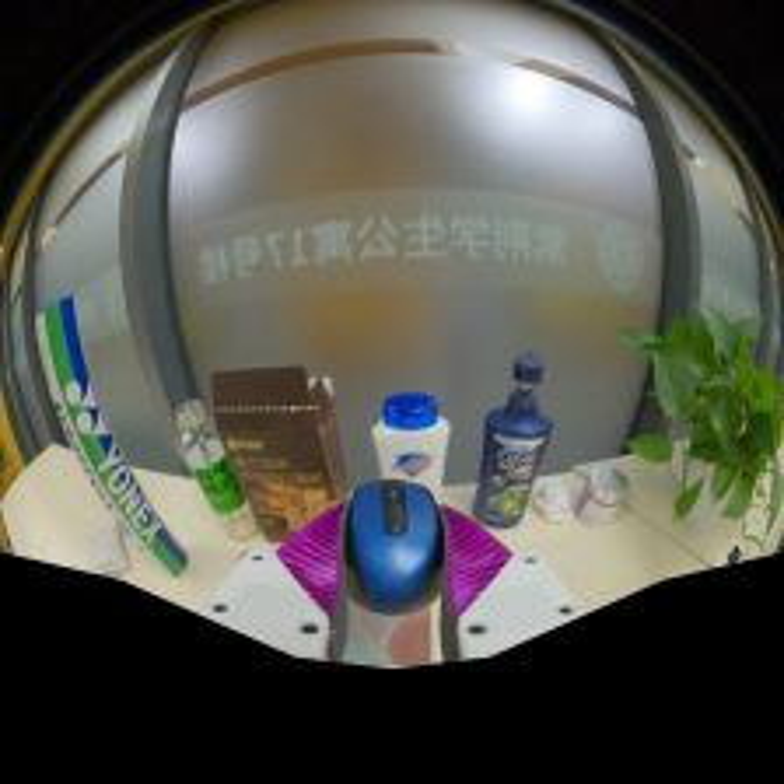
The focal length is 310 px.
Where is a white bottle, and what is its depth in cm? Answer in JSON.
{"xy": [411, 439], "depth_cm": 29.9}
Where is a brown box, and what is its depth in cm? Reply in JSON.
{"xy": [278, 428], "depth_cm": 27.8}
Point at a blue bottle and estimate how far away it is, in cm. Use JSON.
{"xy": [516, 435], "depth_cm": 30.7}
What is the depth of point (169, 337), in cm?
43.2
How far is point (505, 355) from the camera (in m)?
0.474
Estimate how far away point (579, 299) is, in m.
0.423
